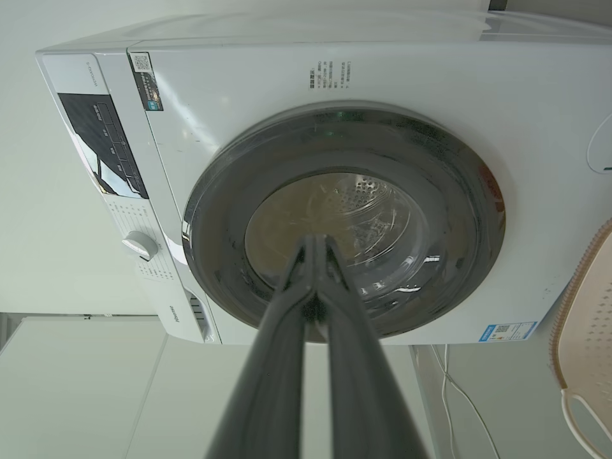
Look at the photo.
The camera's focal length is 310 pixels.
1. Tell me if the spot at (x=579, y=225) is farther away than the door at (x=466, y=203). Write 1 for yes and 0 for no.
1
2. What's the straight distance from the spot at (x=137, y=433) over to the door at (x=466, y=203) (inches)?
about 47.8 inches
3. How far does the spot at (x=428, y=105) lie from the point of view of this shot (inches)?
about 14.9 inches
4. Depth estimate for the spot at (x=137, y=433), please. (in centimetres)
about 103.4 centimetres
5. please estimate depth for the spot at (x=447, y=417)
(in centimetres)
about 124.0 centimetres
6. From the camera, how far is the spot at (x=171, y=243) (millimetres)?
about 534 millimetres
